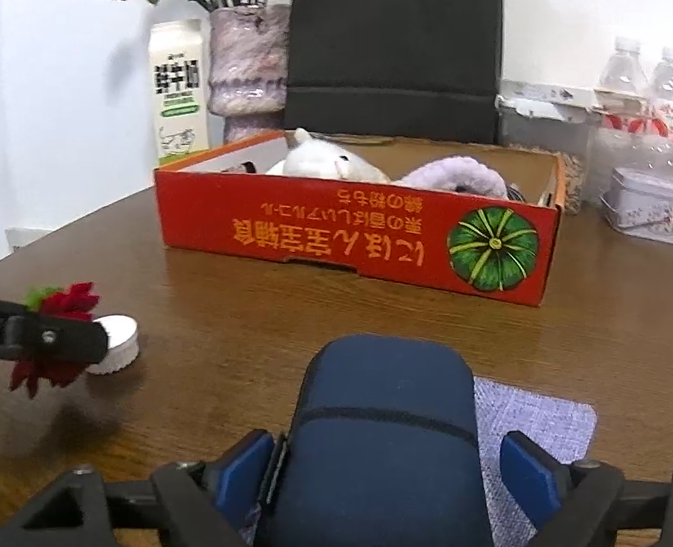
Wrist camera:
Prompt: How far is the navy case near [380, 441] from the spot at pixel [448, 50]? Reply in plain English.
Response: approx 46.9 cm

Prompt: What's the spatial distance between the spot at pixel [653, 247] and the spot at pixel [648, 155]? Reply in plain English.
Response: About 14.1 cm.

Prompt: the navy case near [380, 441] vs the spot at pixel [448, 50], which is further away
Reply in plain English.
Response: The spot at pixel [448, 50] is the farther one.

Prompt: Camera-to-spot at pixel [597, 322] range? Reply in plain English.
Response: Looks like 28.1 cm.

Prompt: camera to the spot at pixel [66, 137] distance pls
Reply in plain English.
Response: 90.7 cm.

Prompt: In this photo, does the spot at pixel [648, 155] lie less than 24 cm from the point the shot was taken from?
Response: no

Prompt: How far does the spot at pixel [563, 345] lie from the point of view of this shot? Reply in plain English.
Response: It's roughly 25.8 cm from the lens.

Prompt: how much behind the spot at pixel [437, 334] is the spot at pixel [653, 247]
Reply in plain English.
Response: About 14.3 cm further away.

